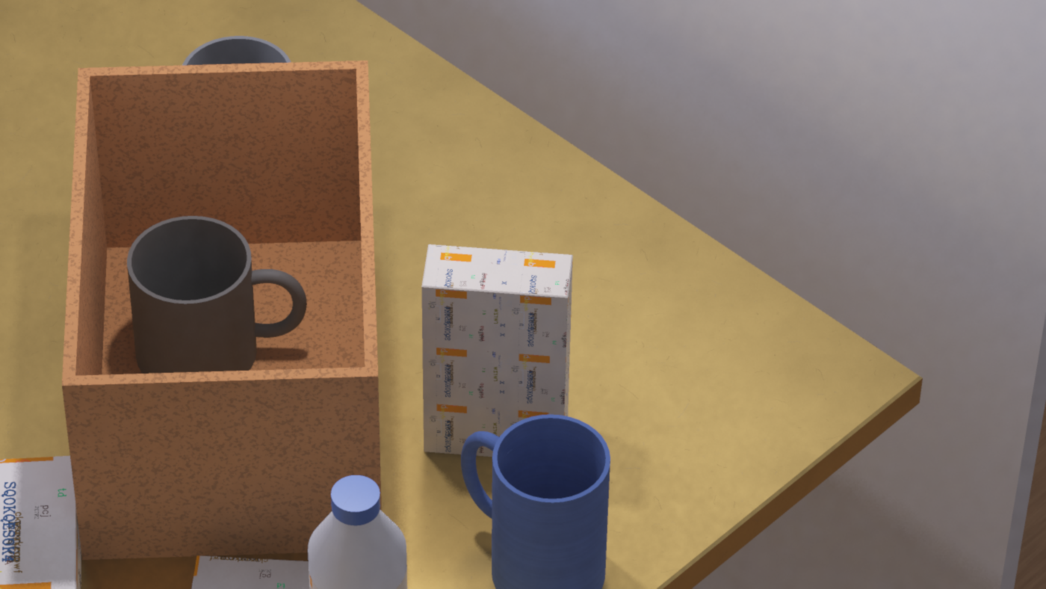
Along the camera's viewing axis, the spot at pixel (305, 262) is 8.5 ft out.
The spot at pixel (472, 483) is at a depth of 7.8 ft.
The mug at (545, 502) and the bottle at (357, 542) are 0.4 ft apart.
